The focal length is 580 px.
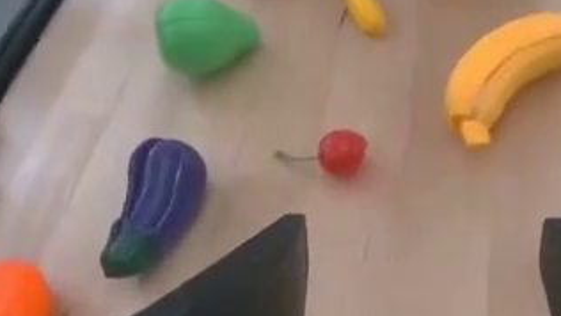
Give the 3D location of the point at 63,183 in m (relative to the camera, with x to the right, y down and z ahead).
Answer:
(-0.125, 0.015, 0.364)

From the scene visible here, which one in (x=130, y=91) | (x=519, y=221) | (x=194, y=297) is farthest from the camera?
(x=130, y=91)

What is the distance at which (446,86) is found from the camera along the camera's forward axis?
316 millimetres

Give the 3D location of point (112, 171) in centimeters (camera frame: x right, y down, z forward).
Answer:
(-9.6, 0.8, 35.7)

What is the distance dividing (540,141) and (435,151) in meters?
0.05

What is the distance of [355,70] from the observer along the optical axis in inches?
13.54

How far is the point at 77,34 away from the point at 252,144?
19.0 cm

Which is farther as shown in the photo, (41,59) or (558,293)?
(41,59)

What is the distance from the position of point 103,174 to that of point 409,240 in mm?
186

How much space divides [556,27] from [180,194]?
0.21 meters

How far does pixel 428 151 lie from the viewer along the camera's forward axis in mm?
296

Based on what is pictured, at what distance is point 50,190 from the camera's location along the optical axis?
0.36 meters

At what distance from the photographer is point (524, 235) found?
0.26 metres

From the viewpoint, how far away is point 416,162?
11.63 inches

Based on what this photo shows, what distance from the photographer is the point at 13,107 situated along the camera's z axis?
0.42 metres

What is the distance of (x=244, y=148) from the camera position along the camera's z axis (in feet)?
1.10

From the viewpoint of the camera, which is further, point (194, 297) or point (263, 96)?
point (263, 96)

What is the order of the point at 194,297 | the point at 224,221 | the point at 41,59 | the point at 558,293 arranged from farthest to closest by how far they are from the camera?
the point at 41,59, the point at 224,221, the point at 558,293, the point at 194,297

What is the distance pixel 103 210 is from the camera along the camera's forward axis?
0.34 meters

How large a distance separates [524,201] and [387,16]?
0.16 metres

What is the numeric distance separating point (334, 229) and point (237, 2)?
0.20 m

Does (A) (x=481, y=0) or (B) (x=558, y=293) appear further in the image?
(A) (x=481, y=0)

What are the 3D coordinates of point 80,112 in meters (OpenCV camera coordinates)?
(-0.126, -0.029, 0.396)
